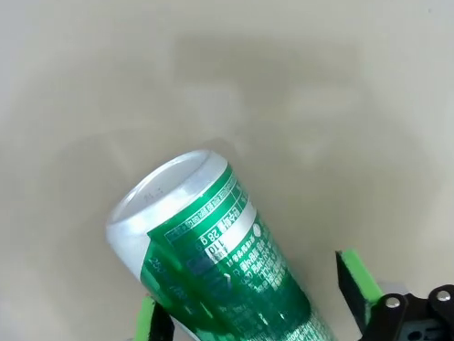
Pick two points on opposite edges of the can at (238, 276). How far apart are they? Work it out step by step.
Actual size ≈ 4.1 cm
Opposite edges: (173, 317), (279, 252)
Apparent size = √((279 - 173)² + (317 - 252)²) = 124 px
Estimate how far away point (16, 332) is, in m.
0.143
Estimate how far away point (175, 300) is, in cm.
9.6
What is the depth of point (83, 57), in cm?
11.0
